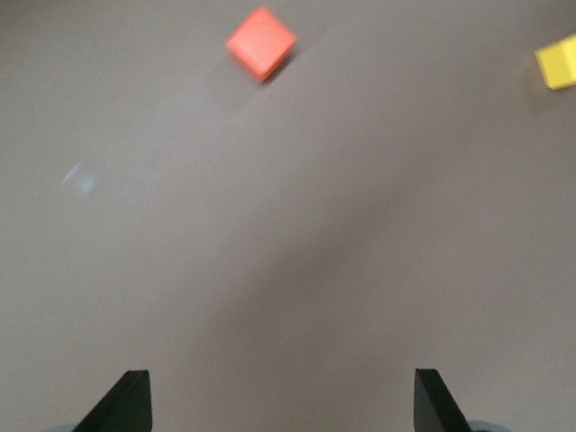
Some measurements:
### In this picture, how far from the camera is point 168,286? Report lengths in centimetres.
50.9

### Tell me how far into the scene point 438,2 sits, measured from the camera. Report lengths in centimetres.
51.5

### For this image, determine the depth of point 535,128. Report lengths in centimetres.
54.1

### Does point 505,378 fall at a range of less than 20 cm from the camera? Return a boolean.
false

### depth from camera for point 133,46
Report lengths in centimetres.
48.5

### Tell me the distance between point 133,46 and point 168,286. Report lengths in centimetres.
26.4

### please estimate depth for point 483,272
Report lengths in centimetres.
54.9

